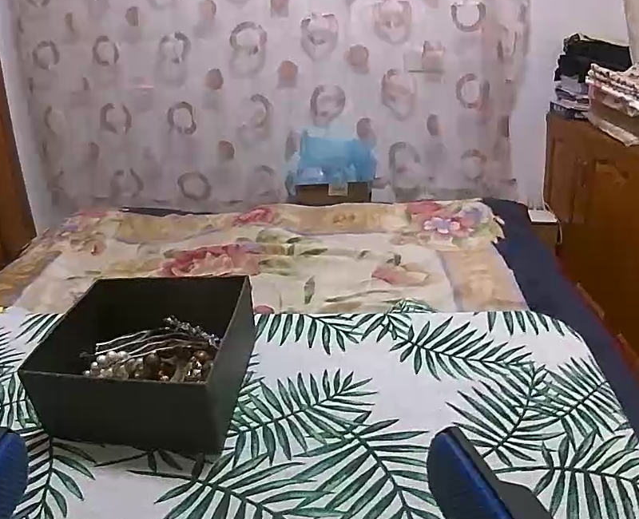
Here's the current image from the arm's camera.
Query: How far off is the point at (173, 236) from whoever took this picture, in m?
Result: The depth is 1.413 meters.
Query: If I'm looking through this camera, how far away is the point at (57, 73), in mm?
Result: Roughly 1973 millimeters.
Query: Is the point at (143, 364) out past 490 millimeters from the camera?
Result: no
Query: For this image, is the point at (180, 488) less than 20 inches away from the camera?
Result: yes
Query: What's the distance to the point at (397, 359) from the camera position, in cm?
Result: Estimated at 35.8 centimeters.
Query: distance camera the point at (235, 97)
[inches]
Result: 80.8 inches.
